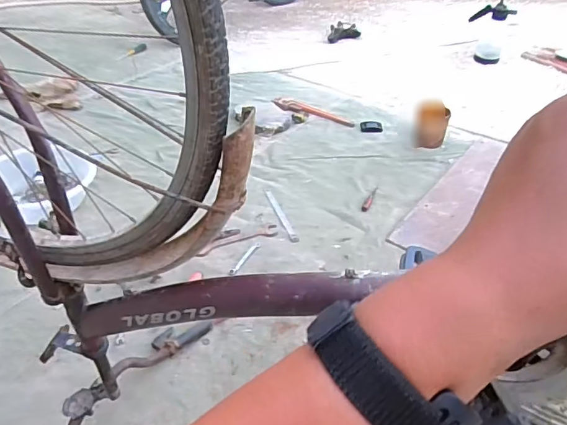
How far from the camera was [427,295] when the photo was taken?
6.89 inches

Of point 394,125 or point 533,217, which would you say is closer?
point 533,217

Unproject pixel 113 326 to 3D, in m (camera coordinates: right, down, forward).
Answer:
(-0.248, 0.167, 0.691)

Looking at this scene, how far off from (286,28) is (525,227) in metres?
2.713

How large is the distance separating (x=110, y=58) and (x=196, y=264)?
1388 millimetres

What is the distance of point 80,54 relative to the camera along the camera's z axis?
7.132 ft

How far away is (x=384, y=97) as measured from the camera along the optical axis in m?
2.153

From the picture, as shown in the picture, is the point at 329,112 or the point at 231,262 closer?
the point at 231,262

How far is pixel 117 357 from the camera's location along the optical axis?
3.540 feet

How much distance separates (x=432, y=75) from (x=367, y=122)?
0.738m

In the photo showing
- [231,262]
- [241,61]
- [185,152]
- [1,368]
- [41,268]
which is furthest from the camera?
[241,61]

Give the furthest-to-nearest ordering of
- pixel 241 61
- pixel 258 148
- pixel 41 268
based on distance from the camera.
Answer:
pixel 241 61 → pixel 258 148 → pixel 41 268

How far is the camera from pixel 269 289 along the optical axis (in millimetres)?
548

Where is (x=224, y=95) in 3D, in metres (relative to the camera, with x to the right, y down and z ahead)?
(-0.050, -0.099, 0.401)

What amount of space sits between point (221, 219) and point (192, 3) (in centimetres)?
20.8

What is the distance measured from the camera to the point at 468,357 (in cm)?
16.7

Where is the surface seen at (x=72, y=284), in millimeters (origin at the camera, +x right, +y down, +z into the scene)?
(-299, 102, 670)

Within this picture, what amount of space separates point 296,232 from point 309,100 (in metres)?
0.735

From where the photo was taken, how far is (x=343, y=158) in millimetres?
1765

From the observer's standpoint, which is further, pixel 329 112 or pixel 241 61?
pixel 241 61

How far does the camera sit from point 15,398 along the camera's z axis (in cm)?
100.7

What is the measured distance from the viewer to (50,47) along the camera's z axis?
2154 mm

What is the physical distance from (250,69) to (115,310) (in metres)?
1.769
